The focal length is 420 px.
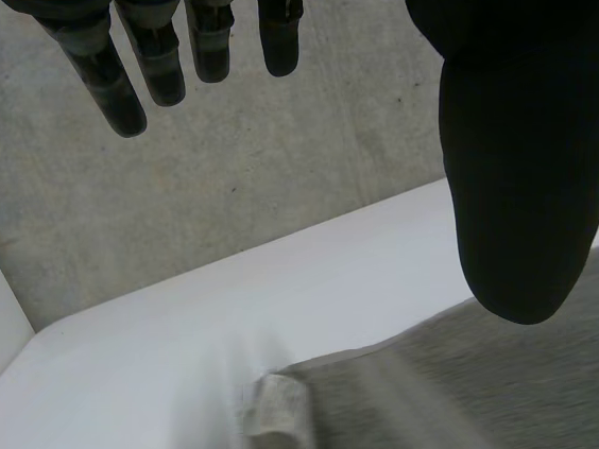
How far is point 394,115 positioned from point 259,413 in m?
0.56

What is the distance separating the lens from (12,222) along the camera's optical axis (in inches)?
23.55

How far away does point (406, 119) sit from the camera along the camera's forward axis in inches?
27.93

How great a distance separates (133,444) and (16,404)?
204 millimetres

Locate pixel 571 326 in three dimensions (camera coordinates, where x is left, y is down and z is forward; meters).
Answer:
(-0.180, 0.068, 0.274)

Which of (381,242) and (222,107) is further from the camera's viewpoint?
(222,107)

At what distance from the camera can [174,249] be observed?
2.166 feet

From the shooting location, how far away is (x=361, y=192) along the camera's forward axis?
716 mm

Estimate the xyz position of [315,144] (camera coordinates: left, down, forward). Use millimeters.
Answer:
(-27, -129, 681)

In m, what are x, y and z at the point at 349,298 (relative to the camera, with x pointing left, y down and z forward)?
(-0.049, 0.073, 0.408)

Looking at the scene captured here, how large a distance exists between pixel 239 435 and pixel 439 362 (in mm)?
144

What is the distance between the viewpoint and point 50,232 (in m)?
0.61

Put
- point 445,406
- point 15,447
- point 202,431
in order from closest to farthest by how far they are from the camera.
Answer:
point 445,406 → point 202,431 → point 15,447

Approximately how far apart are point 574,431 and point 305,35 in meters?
0.60

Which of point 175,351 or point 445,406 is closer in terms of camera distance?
point 445,406

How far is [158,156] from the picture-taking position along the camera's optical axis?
0.63 metres

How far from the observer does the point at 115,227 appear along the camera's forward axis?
633 mm

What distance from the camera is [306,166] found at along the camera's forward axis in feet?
2.25

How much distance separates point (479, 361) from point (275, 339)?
177 millimetres

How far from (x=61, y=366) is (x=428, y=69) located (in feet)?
2.26

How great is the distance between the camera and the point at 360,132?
69.5 centimetres

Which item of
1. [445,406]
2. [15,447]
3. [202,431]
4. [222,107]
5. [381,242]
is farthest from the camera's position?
[222,107]

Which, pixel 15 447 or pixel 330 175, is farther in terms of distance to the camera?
pixel 330 175
